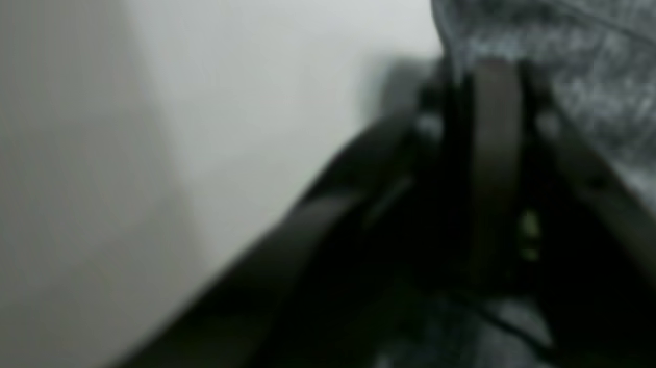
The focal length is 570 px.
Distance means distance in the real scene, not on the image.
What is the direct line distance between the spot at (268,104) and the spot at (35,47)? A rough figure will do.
about 56 mm
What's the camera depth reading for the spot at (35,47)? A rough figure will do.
about 152 mm
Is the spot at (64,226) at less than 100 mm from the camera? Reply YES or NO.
NO
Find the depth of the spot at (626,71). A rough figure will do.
about 126 mm
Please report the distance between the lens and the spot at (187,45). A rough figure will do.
about 145 mm
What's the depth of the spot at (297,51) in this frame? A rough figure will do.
about 141 mm
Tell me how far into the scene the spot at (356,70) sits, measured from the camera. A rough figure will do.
about 139 mm
